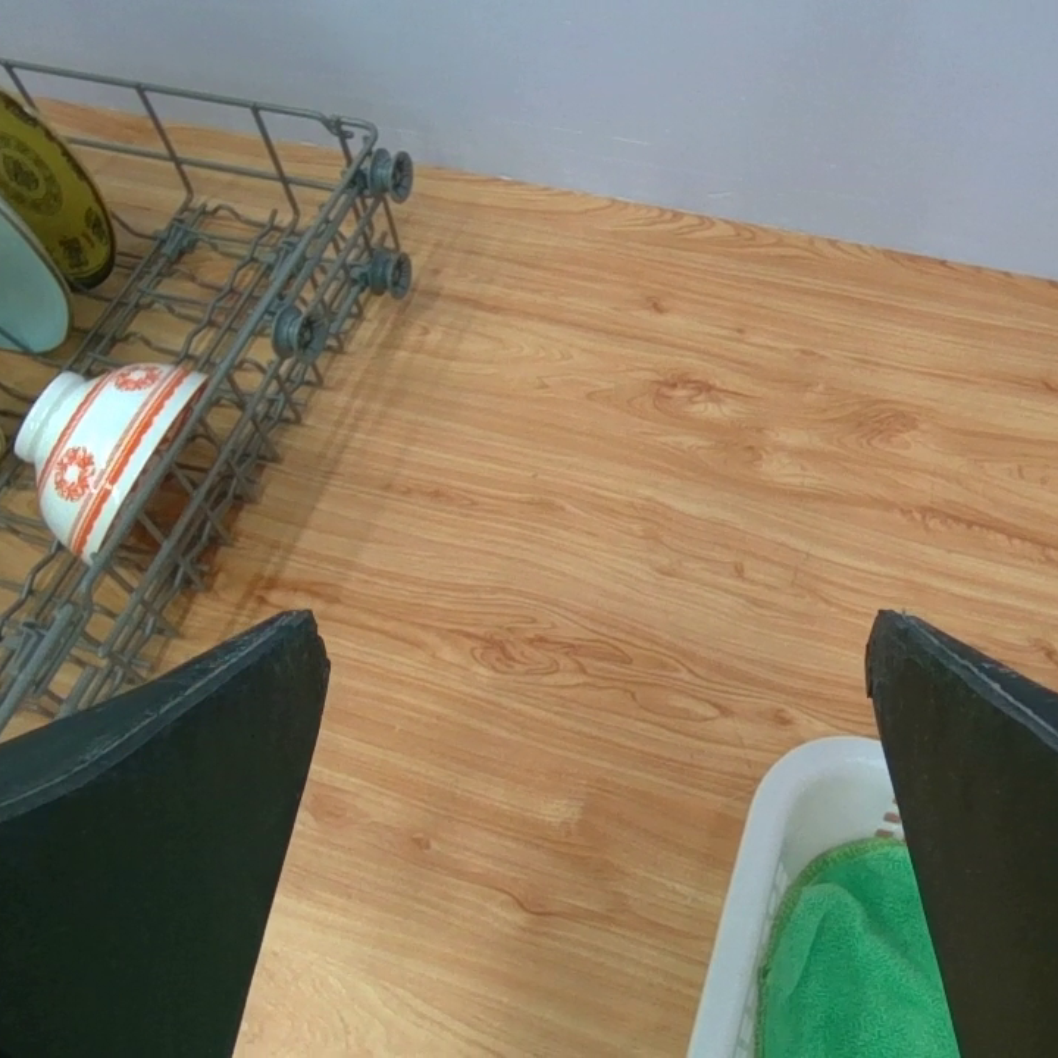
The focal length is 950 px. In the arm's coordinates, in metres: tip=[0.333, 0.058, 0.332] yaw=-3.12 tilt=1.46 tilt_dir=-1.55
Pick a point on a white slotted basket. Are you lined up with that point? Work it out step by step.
White slotted basket: at (825, 791)
Going straight down, the gripper lands at: (622, 959)
Gap right in the image: about 0.077 m
Gap up in the image: about 0.042 m
Image right, in the arm's axes = (cos(yaw), sin(yaw)) = (cos(-3.12), sin(-3.12)) = (-1.000, -0.022)
Image up, in the arm's axes = (-sin(yaw), cos(yaw)) = (0.022, -1.000)
Move = gap right * image right + gap up * image up = 0.077 * (-1.000, -0.022) + 0.042 * (0.022, -1.000) = (-0.076, -0.044) m
New position = tip + move = (0.333, 0.058) + (-0.076, -0.044) = (0.257, 0.014) m
Distance to move = sqrt((-0.076)^2 + (-0.044)^2) = 0.088 m
Lined up (within 0.02 m)? 0.088 >= 0.02, so no
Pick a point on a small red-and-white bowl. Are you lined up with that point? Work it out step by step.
Small red-and-white bowl: at (100, 420)
Going straight down, the gripper lands at: (622, 959)
Gap right in the image: about -0.240 m
Gap up in the image: about 0.215 m
Image right, in the arm's axes = (cos(yaw), sin(yaw)) = (cos(-3.12), sin(-3.12)) = (-1.000, -0.022)
Image up, in the arm's axes = (-sin(yaw), cos(yaw)) = (0.022, -1.000)
Move = gap right * image right + gap up * image up = -0.240 * (-1.000, -0.022) + 0.215 * (0.022, -1.000) = (0.245, -0.210) m
New position = tip + move = (0.333, 0.058) + (0.245, -0.210) = (0.578, -0.152) m
Distance to move = sqrt(0.245^2 + (-0.210)^2) = 0.323 m
Lined up (within 0.02 m)? 0.323 >= 0.02, so no
